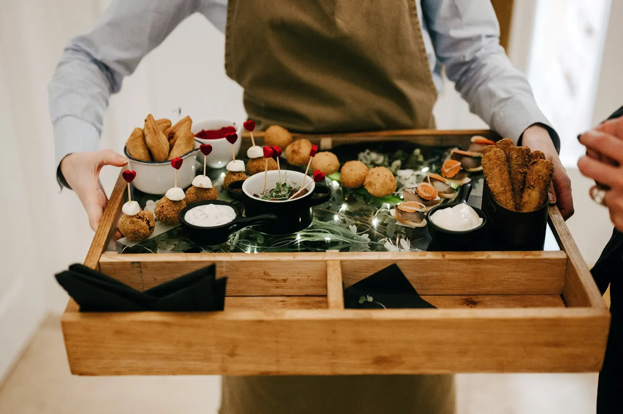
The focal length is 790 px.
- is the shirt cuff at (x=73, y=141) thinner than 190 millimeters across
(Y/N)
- Y
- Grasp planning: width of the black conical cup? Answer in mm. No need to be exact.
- 91 millimeters
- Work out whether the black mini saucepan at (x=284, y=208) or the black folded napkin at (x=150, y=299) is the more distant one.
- the black mini saucepan
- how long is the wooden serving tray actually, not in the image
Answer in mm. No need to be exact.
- 617 millimeters
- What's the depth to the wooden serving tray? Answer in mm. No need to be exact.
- 884 millimeters
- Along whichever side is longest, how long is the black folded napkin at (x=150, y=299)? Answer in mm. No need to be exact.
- 185 millimeters
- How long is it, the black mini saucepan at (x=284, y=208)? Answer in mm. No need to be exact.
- 135 millimeters
